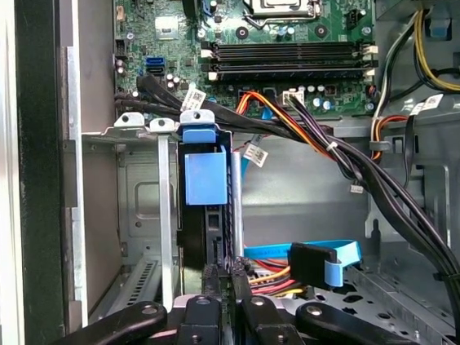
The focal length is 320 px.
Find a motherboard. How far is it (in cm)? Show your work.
Position in the image: (225, 24)
Endpoints: (114, 35), (373, 35)
Apparent span = 373 - 114 = 259 px
Actual span: about 24.4 cm
Distance from the camera = focal length * actual span / apparent span = 320 * 24.4 / 259 = 30.1 cm
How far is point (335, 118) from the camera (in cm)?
31.1
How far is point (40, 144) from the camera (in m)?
0.14
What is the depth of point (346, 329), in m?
0.09
